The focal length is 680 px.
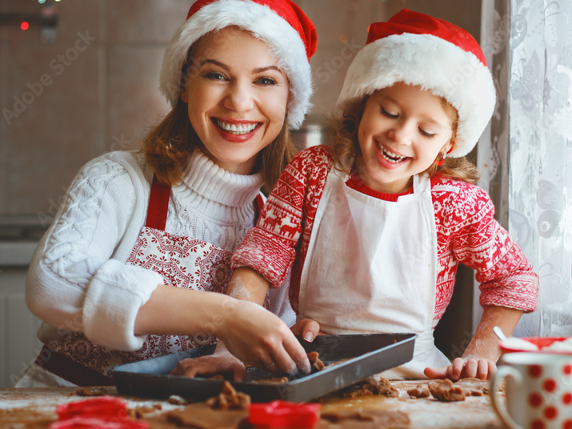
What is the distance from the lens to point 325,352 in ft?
3.55

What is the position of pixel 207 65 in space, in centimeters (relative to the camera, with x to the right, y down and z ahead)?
(-15, -29, 131)

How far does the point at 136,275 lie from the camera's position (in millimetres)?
999

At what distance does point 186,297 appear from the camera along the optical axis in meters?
1.01

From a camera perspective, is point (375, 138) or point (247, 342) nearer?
point (247, 342)

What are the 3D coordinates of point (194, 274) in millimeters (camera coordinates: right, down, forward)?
(-175, 114, 1291)

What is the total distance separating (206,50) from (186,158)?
0.22 m

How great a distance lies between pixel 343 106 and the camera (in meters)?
1.31

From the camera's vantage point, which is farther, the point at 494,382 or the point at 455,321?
the point at 455,321

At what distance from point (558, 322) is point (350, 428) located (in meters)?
0.76

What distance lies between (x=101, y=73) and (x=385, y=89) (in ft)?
5.94

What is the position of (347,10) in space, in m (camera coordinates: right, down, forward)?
(0.26, -0.85, 2.87)

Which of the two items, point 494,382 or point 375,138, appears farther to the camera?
point 375,138

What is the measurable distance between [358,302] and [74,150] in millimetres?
1857

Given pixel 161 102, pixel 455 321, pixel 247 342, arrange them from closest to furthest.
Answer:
pixel 247 342 → pixel 455 321 → pixel 161 102

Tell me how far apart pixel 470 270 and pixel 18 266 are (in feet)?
4.39

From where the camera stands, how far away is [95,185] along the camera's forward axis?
4.14ft

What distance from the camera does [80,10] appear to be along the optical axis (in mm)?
2711

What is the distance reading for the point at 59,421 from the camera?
796mm

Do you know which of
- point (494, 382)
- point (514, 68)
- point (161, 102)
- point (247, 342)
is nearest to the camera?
point (494, 382)

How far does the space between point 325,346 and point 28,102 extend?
2047mm

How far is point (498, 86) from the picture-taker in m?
1.58

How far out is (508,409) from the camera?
30.1 inches
